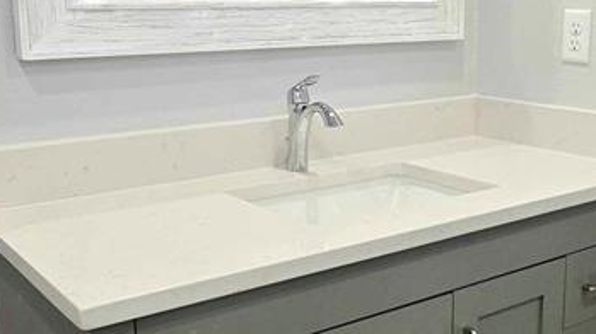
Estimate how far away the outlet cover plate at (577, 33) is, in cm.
185.3
